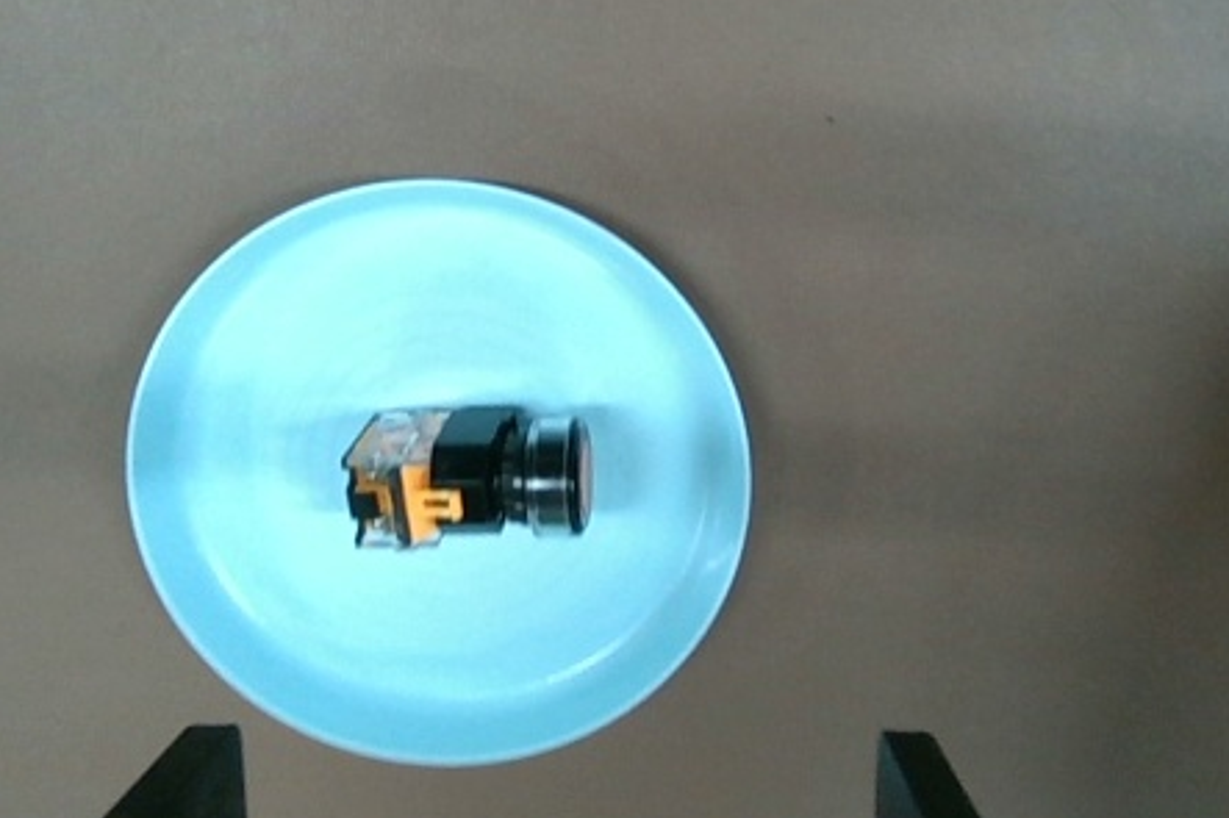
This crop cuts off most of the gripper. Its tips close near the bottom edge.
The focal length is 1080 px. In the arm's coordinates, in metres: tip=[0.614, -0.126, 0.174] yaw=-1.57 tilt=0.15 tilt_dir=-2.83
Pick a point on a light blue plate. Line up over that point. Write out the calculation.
Light blue plate: pixel (392, 295)
Spot straight below the gripper: (565, 493)
Offset right in the image ≈ -0.050 m
Offset up in the image ≈ 0.052 m
Image right, in the arm's axes = (cos(yaw), sin(yaw)) = (cos(-1.57), sin(-1.57)) = (0.001, -1.000)
Image up, in the arm's axes = (-sin(yaw), cos(yaw)) = (1.000, 0.001)
Move = offset right × image right + offset up × image up = -0.050 × (0.001, -1.000) + 0.052 × (1.000, 0.001) = (0.052, 0.050) m
New position = tip + move = (0.614, -0.126) + (0.052, 0.050) = (0.666, -0.076) m
Distance to move = √(0.052² + 0.050²) = 0.072 m
Lined up before moving (within 0.02 m)? 0.072 ≥ 0.02, so no
